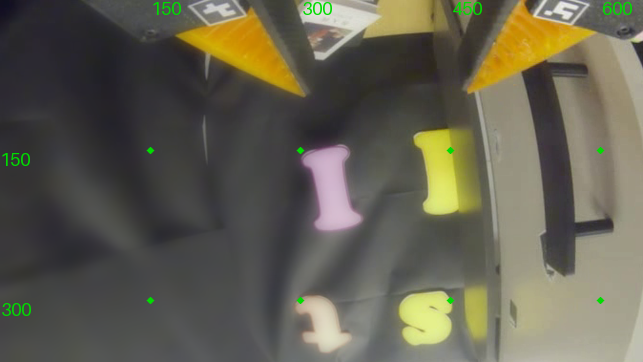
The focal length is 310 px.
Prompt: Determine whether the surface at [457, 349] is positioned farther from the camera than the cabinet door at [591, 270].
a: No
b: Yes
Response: b: Yes

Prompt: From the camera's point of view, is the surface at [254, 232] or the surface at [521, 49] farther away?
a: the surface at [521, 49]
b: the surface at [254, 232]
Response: b: the surface at [254, 232]

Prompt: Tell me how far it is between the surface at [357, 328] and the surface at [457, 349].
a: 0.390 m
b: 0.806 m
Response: a: 0.390 m

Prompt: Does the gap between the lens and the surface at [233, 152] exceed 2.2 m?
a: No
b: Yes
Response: a: No

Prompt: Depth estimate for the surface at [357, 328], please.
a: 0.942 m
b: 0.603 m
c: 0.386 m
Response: a: 0.942 m

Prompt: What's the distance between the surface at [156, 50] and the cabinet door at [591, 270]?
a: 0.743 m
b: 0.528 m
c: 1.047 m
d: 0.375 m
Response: c: 1.047 m

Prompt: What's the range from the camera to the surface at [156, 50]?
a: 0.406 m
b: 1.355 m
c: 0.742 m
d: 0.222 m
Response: c: 0.742 m

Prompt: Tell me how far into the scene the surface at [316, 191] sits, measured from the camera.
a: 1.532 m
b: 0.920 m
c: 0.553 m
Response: b: 0.920 m

